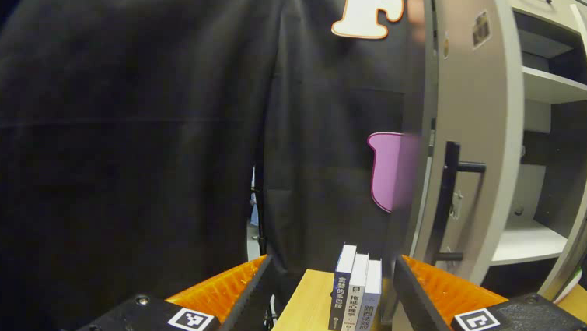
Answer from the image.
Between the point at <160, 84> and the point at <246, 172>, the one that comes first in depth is the point at <160, 84>.
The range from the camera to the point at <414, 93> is 45.1 cm.
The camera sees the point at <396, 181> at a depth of 69.5 cm.
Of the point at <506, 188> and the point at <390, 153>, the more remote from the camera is the point at <390, 153>.
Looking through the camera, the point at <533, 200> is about 49.6 cm away.
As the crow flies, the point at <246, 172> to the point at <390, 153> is 42.6 cm.
